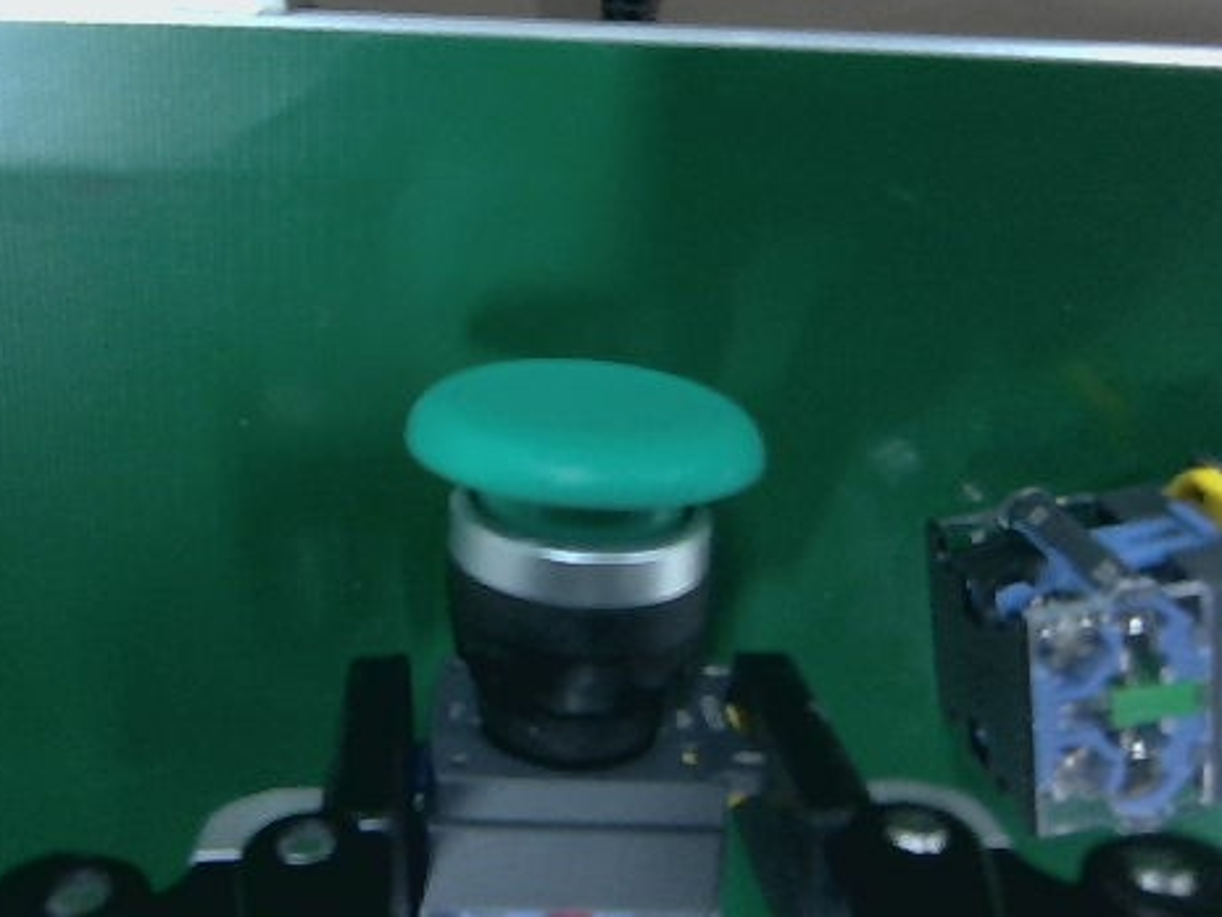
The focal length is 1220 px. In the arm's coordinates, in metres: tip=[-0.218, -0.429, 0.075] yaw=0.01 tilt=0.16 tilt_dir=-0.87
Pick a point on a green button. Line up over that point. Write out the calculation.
Green button: at (585, 436)
Going straight down, the gripper lands at: (568, 727)
Offset right in the picture ≈ -0.001 m
Offset up in the picture ≈ 0.047 m
Picture right, in the arm's axes = (cos(yaw), sin(yaw)) = (cos(0.01), sin(0.01)) = (1.000, 0.010)
Picture up, in the arm's axes = (-sin(yaw), cos(yaw)) = (-0.010, 1.000)
Move = offset right × picture right + offset up × picture up = -0.001 × (1.000, 0.010) + 0.047 × (-0.010, 1.000) = (-0.001, 0.047) m
New position = tip + move = (-0.218, -0.429) + (-0.001, 0.047) = (-0.219, -0.382) m
Distance to move = √((-0.001)² + 0.047²) = 0.047 m
Lined up before moving (within 0.02 m)? 0.047 ≥ 0.02, so no
